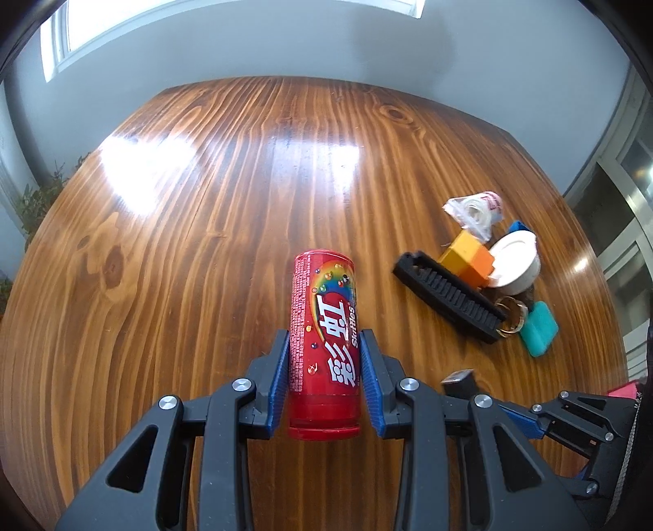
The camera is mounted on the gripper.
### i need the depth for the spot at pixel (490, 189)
Roughly 11.4 inches

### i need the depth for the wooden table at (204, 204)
Roughly 8.3 inches

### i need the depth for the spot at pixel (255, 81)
Roughly 16.6 inches

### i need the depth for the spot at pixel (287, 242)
Roughly 7.8 inches

